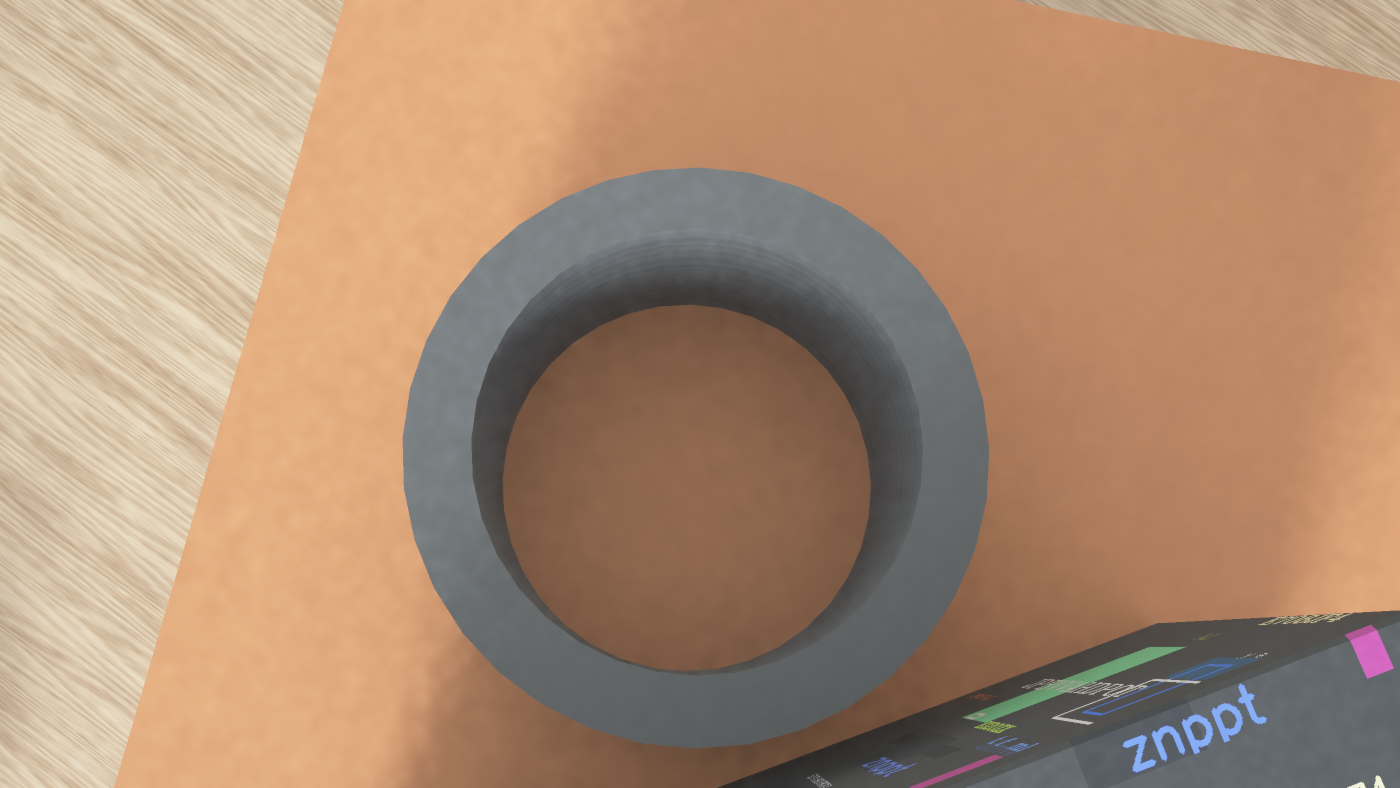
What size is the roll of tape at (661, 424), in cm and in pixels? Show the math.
Physical span: about 9.8 cm
Edge pixels: (488, 251), (902, 664)
Span in the image = sqrt((902 - 488)^2 + (664 - 251)^2) = 585 px
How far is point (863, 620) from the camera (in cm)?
20.2
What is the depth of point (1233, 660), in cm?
17.8
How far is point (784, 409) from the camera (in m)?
0.257
